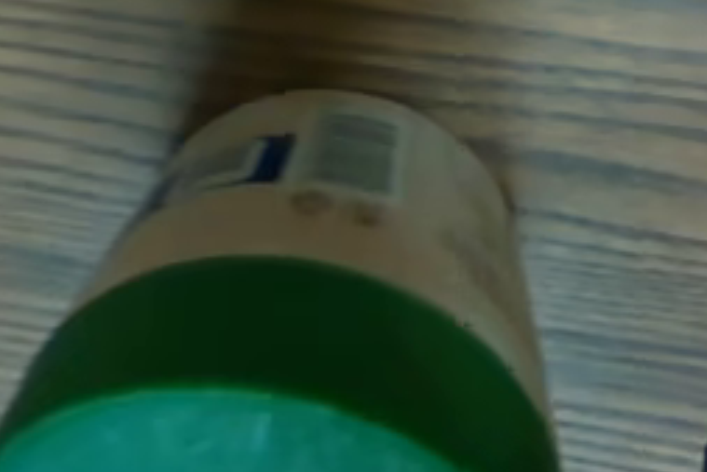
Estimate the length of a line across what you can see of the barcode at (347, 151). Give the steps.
Actual span ≈ 1.3 cm
Edges: (312, 144), (397, 161)
Span in the image = √((397 − 312)² + (161 − 144)²) = 87 px
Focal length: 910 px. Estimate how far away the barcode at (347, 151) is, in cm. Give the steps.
Depth = focal length × actual span / span in the image = 910 × 1.3 / 87 = 13.6 cm
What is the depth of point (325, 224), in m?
0.110
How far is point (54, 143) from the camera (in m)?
0.169
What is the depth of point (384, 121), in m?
0.146
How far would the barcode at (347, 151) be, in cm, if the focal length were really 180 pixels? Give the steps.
Depth = focal length × actual span / span in the image = 180 × 1.3 / 87 = 2.7 cm
